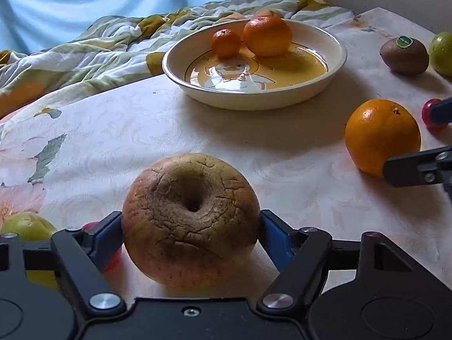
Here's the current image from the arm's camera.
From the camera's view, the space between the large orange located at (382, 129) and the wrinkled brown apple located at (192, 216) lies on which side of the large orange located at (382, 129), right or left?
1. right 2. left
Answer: 2
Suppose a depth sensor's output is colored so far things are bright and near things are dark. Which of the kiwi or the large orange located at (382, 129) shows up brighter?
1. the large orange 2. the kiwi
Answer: 2
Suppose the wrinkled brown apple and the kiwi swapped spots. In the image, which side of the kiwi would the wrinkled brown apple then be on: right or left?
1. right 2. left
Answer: 1
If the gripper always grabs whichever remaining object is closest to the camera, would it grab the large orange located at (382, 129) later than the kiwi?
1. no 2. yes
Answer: 1
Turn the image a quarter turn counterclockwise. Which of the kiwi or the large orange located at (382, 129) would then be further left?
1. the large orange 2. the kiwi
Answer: 2
